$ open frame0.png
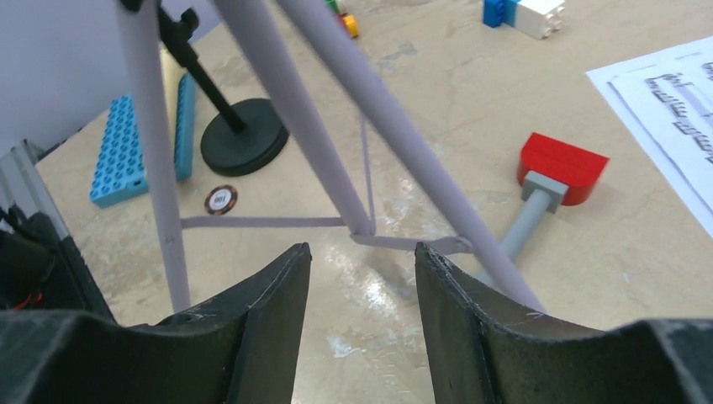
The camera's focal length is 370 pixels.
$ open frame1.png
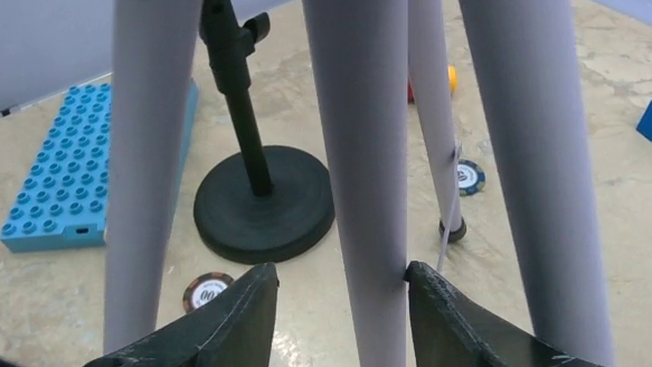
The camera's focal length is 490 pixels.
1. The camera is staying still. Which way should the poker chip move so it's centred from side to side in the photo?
left
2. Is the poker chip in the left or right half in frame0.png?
left
